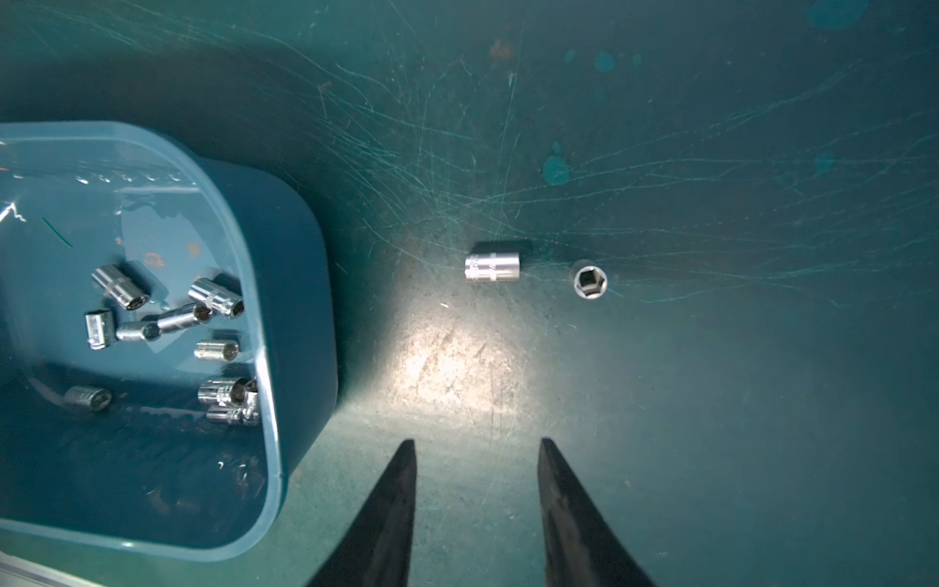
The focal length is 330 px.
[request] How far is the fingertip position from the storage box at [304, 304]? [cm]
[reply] 9.9 cm
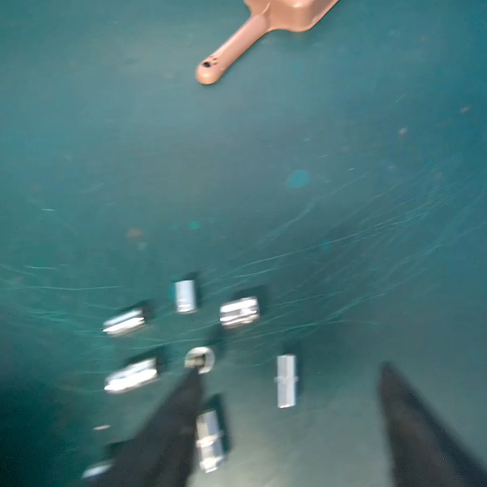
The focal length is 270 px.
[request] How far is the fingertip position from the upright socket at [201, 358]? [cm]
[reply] 10.6 cm
